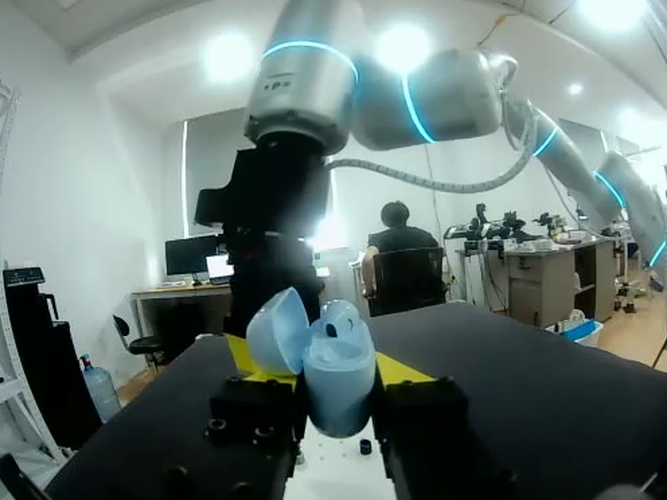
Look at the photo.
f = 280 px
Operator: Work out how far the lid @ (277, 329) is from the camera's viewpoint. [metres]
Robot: about 0.10 m
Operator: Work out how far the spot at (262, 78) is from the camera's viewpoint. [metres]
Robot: about 0.21 m
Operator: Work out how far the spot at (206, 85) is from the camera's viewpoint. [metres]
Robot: about 2.01 m
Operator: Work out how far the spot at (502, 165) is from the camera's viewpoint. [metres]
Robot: about 2.70 m
